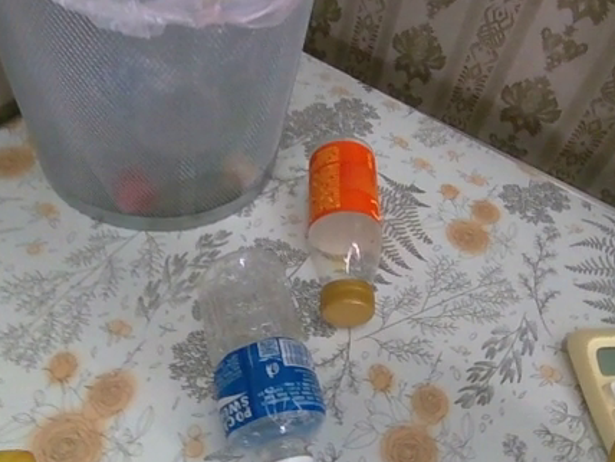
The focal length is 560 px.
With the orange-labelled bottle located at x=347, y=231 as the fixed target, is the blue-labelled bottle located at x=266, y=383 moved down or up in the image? Up.
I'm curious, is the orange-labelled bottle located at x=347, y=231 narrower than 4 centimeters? No.
